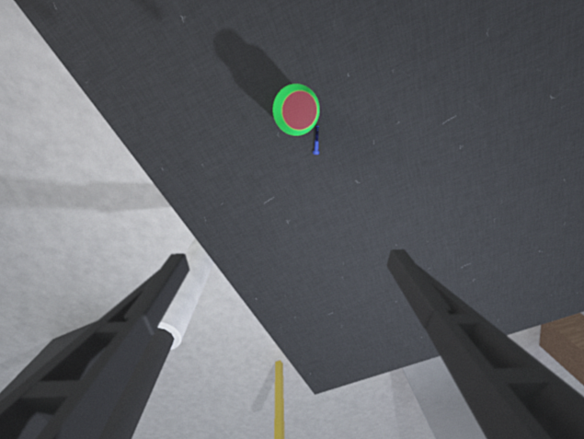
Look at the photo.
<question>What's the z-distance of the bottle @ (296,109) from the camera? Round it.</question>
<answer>19cm</answer>
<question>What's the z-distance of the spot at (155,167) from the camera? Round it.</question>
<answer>33cm</answer>
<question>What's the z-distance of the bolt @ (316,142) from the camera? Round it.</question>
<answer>32cm</answer>
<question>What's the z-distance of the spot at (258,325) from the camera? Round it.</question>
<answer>171cm</answer>
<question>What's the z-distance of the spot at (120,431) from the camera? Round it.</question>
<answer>31cm</answer>
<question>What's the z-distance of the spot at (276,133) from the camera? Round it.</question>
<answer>32cm</answer>
